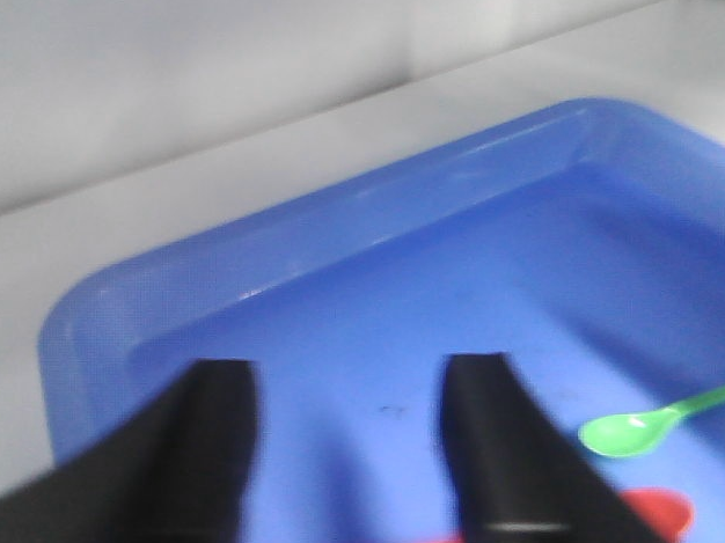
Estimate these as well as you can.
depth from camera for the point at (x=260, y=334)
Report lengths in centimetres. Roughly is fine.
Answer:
Maybe 25 cm.
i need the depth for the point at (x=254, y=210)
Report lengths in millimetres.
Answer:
The depth is 324 mm.
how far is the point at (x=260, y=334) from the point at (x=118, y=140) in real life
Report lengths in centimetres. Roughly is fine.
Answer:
Best guess: 19 cm.
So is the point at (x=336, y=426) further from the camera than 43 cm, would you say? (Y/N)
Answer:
N
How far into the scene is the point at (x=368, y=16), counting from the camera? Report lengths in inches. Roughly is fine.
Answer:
Close to 16 in.
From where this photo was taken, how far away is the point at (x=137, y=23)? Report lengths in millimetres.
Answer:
Depth: 325 mm.
